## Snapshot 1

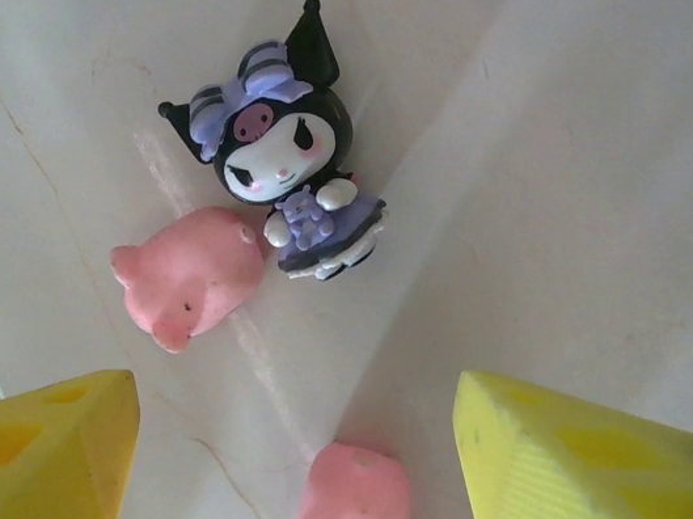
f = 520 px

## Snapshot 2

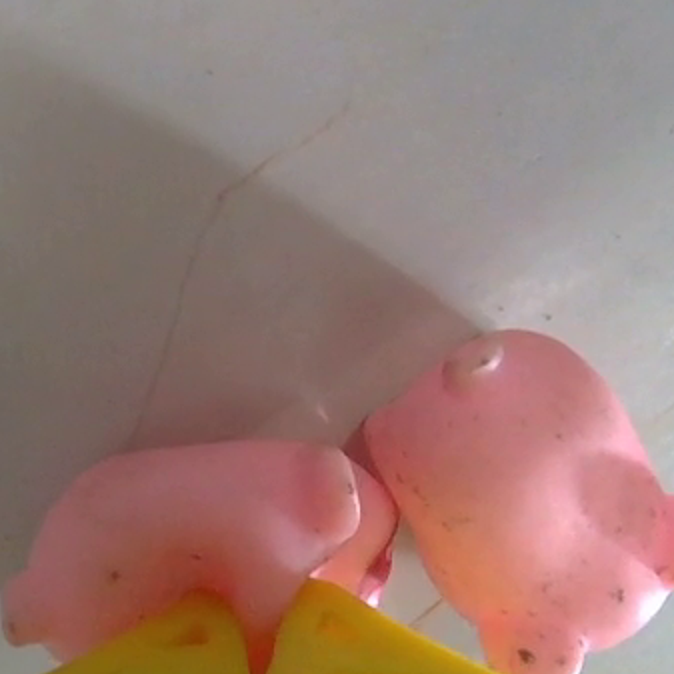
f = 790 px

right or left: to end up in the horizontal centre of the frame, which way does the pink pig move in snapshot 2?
left

